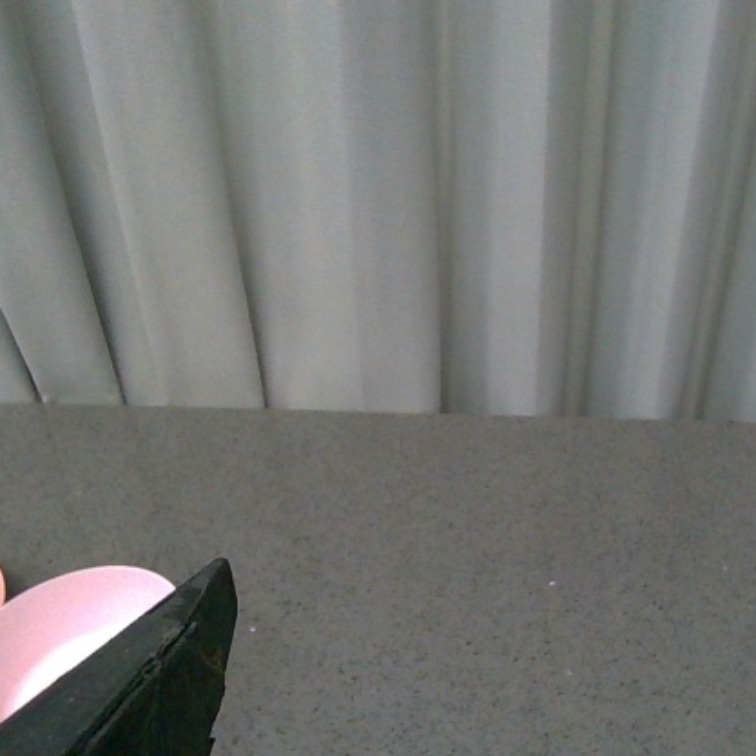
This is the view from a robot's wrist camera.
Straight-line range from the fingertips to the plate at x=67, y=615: 17.0 inches.
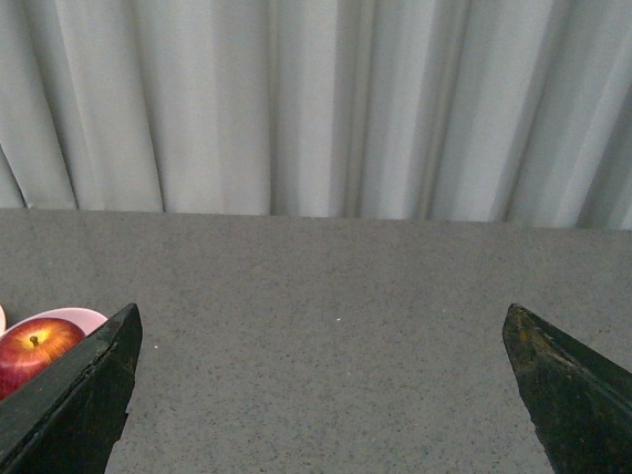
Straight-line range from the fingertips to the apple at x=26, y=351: 14.1 inches.
